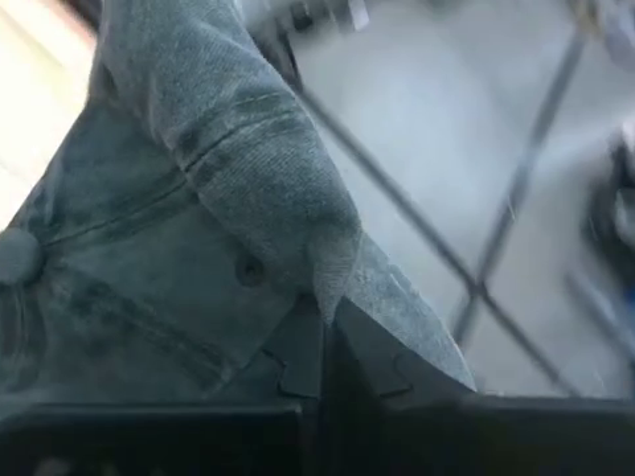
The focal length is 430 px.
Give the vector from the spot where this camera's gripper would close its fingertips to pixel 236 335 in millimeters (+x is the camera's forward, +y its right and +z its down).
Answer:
(8, -24, 8)

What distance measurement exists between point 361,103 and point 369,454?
5.711ft

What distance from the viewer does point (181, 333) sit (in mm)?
118

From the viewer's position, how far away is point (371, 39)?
1.86m

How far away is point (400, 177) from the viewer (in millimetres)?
1714

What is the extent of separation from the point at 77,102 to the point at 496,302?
182.9 cm

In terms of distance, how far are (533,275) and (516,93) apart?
1046 mm

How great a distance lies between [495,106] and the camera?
227.4 centimetres

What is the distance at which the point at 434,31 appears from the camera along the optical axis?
2163 millimetres

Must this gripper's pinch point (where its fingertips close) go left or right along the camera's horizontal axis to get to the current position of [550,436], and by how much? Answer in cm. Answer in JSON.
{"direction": "right", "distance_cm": 1.8}

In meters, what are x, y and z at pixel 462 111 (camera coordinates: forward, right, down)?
(2.092, 0.679, -0.597)

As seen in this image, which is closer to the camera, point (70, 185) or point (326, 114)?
point (70, 185)

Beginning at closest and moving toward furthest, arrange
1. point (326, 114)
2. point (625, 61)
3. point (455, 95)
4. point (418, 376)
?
point (418, 376) < point (326, 114) < point (455, 95) < point (625, 61)

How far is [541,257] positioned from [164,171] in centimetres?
229.8

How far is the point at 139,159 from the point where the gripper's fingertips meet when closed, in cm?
6.9

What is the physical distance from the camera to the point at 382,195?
1651mm

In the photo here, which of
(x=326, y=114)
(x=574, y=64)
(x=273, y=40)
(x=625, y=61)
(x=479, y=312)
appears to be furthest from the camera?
(x=625, y=61)

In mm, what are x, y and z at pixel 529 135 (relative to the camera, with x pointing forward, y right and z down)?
(2388, 1127, -548)

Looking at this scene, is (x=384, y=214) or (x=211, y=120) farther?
(x=384, y=214)

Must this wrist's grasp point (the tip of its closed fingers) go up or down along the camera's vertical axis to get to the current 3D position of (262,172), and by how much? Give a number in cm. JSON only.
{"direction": "up", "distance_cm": 3.5}

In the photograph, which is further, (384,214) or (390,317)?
(384,214)

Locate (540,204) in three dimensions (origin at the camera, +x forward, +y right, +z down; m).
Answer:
(2.257, 1.117, -0.170)

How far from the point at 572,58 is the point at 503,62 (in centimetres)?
86.9

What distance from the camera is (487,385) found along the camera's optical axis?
167.4 cm

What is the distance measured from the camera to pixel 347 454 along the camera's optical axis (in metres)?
0.08

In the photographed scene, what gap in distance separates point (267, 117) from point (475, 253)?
73.78 inches

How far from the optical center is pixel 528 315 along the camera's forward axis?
1945 mm
